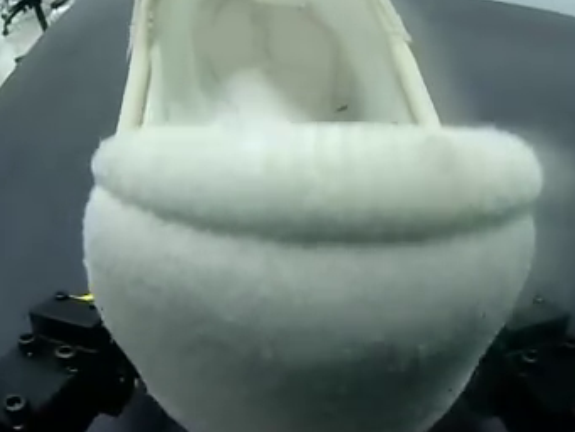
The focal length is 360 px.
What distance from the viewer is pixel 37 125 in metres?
0.204

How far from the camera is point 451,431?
10.5 cm

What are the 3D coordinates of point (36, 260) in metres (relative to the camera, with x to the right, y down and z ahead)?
(-0.128, 0.029, 0.149)

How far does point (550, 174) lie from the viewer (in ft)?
0.537

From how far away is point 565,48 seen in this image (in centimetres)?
24.2

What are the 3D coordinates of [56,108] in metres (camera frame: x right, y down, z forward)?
(-0.171, -0.070, 0.213)

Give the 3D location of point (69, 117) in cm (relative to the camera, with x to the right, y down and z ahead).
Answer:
(-15.1, -6.1, 20.6)

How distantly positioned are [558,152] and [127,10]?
401mm

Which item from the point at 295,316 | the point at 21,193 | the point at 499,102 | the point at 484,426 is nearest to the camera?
the point at 295,316

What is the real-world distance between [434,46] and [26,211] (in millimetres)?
303

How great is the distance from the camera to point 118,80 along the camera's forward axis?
8.86 inches

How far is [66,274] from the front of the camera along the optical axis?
14.5 cm

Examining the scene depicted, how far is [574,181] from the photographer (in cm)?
16.0

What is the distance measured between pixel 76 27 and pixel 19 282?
0.940 ft

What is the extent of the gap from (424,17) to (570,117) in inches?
6.15

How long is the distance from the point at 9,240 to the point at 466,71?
31.4 centimetres

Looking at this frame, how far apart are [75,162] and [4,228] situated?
0.201 feet

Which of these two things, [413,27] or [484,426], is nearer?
[484,426]

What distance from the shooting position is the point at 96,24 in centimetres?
28.6

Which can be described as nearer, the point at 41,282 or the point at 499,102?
the point at 41,282

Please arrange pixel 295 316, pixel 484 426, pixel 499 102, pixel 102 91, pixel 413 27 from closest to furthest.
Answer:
pixel 295 316
pixel 484 426
pixel 499 102
pixel 102 91
pixel 413 27

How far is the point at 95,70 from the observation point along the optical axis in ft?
0.776
